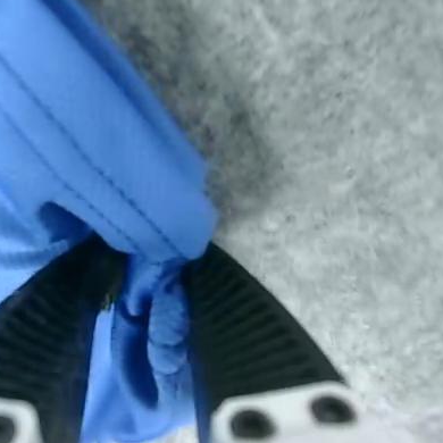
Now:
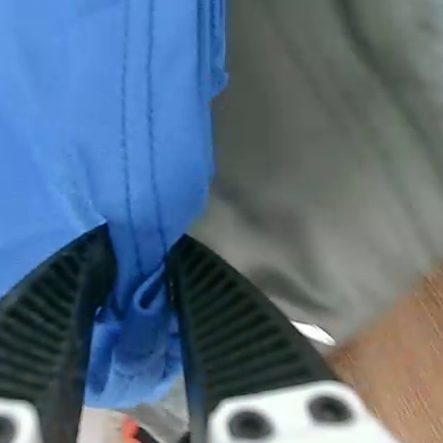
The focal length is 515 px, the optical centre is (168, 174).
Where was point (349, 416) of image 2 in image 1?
on the gripper
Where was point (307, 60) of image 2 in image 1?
out of view
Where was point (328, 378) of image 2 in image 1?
on the gripper
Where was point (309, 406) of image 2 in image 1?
on the gripper
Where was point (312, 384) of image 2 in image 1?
on the gripper
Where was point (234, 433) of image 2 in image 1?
on the gripper
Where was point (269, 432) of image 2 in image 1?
on the gripper
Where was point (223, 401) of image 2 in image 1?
on the gripper
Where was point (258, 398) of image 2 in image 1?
on the gripper
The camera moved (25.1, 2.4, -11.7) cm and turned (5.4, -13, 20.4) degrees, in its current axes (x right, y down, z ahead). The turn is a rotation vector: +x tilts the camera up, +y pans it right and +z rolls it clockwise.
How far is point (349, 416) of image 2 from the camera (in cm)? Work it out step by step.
In image 1: it moves with the camera, so can't triangulate
Depth ~ 7.6 cm
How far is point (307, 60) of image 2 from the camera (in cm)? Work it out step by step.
In image 1: out of view, so can't triangulate
Depth ~ 18.9 cm
